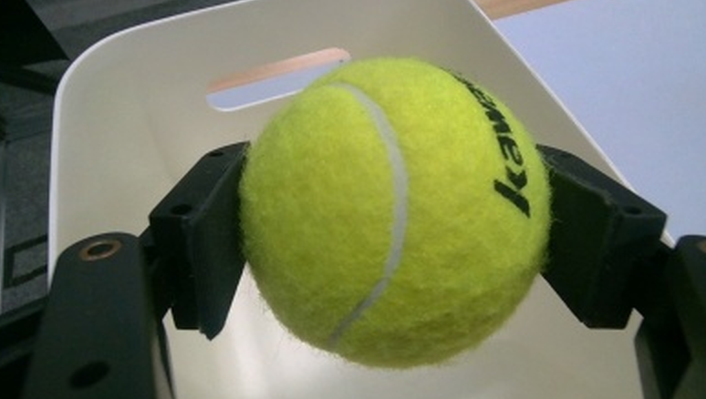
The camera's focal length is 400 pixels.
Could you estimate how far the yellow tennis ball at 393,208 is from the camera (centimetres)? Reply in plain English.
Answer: From the viewpoint of this photo, the yellow tennis ball at 393,208 is 7.2 centimetres away.
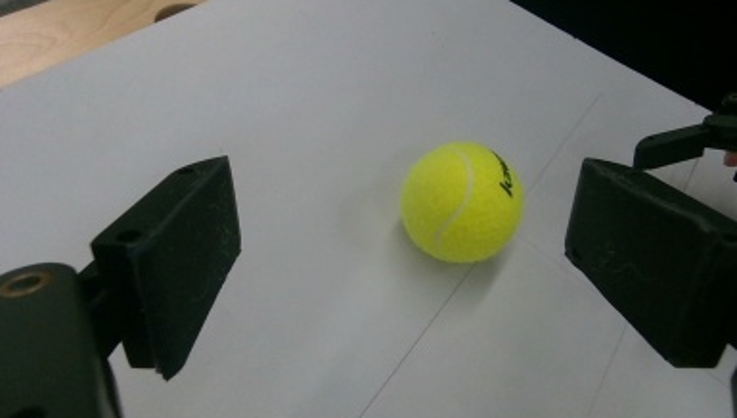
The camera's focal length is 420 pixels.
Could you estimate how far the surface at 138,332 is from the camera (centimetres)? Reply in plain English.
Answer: From the viewpoint of this photo, the surface at 138,332 is 7.1 centimetres away.
